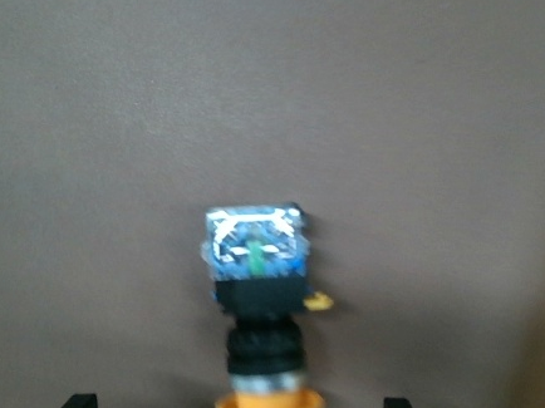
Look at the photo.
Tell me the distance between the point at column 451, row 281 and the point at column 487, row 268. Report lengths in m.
Approximately 0.015 m.

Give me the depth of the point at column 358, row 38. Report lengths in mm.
Approximately 192 mm.

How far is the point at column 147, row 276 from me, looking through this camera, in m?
Approximately 0.198 m.

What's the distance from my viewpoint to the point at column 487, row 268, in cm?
Approximately 18.3 cm.

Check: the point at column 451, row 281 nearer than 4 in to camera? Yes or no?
No.

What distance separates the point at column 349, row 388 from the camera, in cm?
Approximately 18.8 cm.

